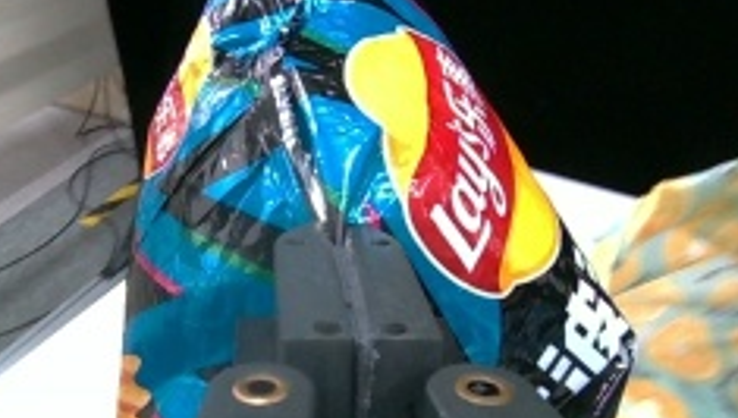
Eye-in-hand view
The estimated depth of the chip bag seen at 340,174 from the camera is 11.9 centimeters.
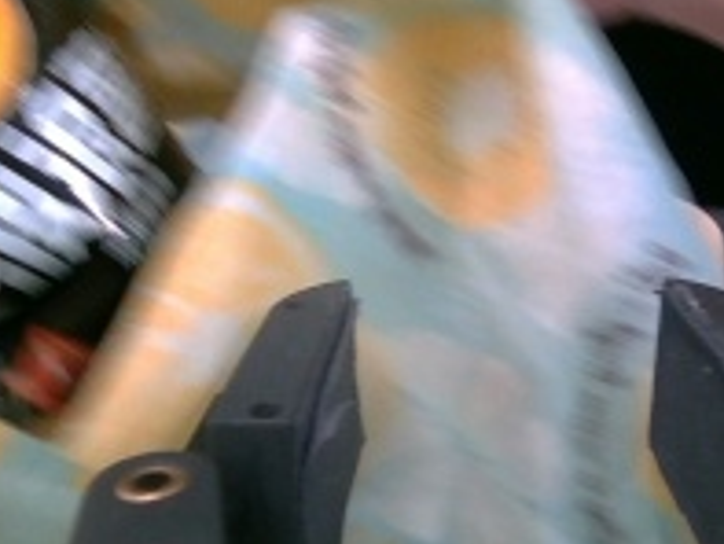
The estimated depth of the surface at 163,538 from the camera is 6.1 centimeters.
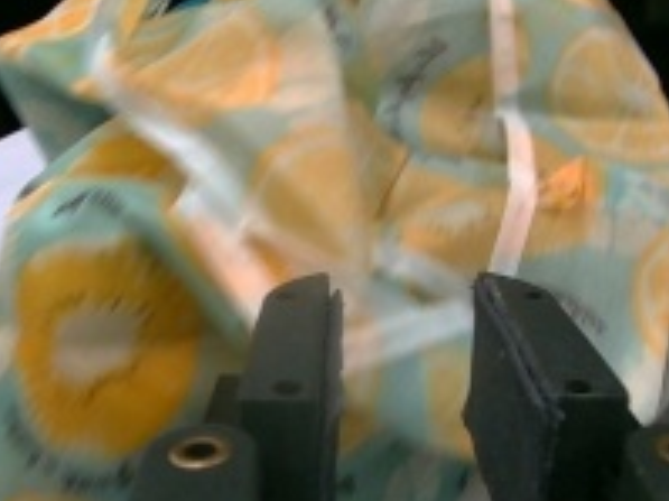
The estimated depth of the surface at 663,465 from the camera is 6.6 centimeters.
